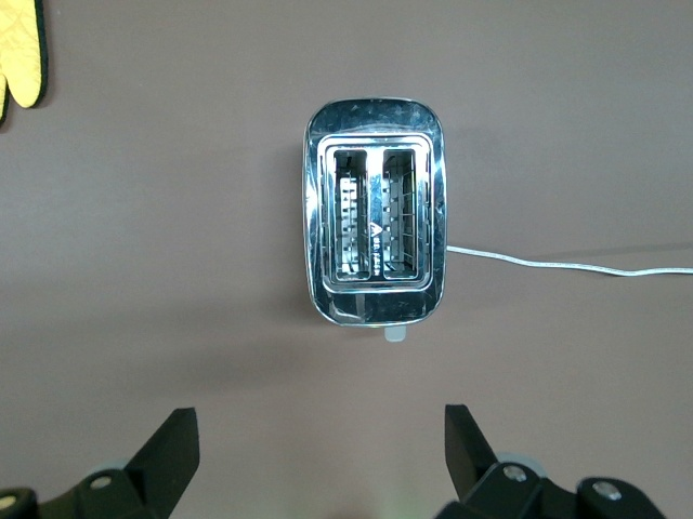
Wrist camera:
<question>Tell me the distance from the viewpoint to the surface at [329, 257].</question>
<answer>45.3 cm</answer>
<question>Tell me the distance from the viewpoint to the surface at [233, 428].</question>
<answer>65.6 cm</answer>
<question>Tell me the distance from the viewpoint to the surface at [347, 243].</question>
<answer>50.2 cm</answer>
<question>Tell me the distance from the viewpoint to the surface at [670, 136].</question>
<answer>62.8 cm</answer>
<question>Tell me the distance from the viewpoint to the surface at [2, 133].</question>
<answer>59.7 cm</answer>
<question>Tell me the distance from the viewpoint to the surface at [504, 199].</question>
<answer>63.2 cm</answer>
